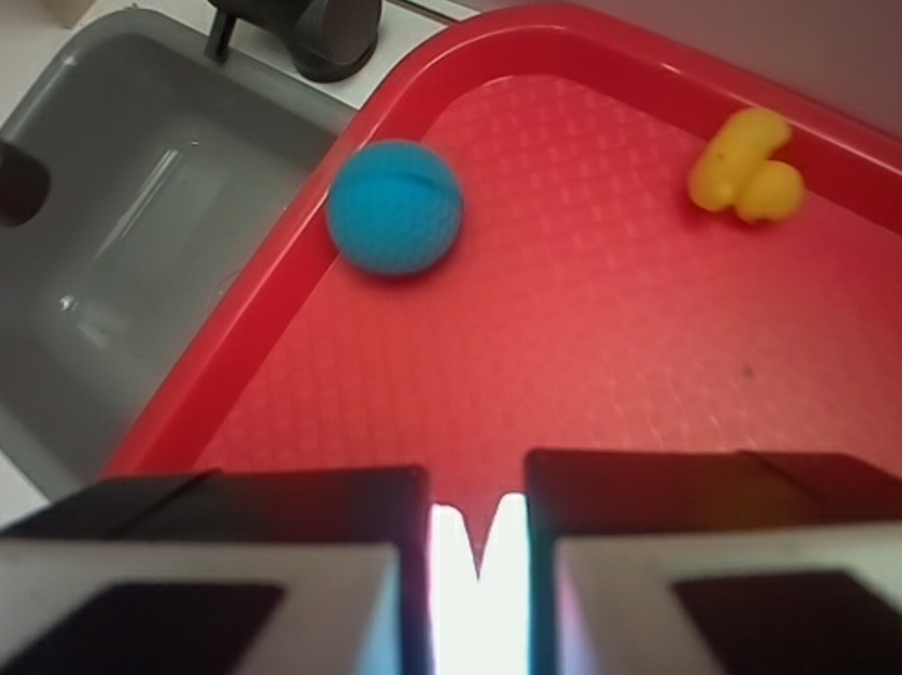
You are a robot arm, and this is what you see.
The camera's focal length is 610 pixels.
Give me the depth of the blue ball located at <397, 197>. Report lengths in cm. 17.2 cm
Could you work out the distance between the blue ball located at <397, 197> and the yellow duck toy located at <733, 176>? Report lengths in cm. 9.4 cm
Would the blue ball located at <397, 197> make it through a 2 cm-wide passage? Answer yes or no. No
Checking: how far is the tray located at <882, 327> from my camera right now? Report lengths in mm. 167 mm
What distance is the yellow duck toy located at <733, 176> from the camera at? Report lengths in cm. 16.5 cm
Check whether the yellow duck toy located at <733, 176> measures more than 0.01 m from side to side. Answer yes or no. Yes
